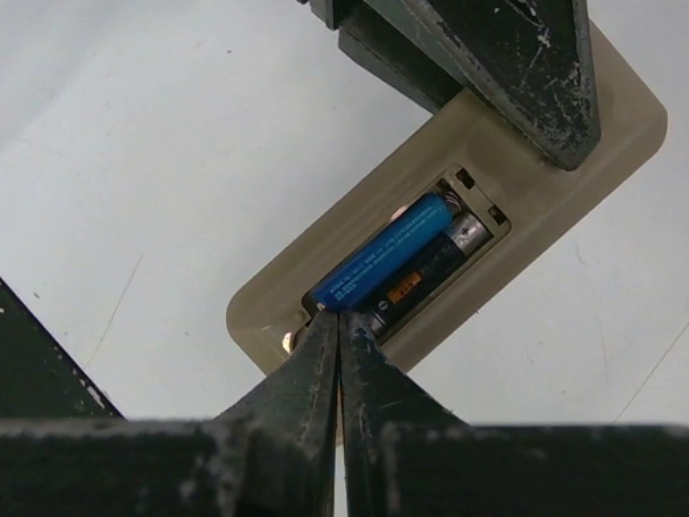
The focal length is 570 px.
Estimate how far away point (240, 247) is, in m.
0.341
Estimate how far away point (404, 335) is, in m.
0.150
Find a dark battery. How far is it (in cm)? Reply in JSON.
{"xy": [427, 270], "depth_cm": 14.9}
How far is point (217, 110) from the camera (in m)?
0.361
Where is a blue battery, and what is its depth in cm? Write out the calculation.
Location: (411, 230)
Endpoints: (323, 306), (445, 203)
Size in pixels = √((445 - 323)² + (306 - 203)²) = 160 px
Actual size ≈ 4.2 cm
Distance = focal length × actual size / size in pixels = 570 × 4.2 / 160 = 15.0 cm
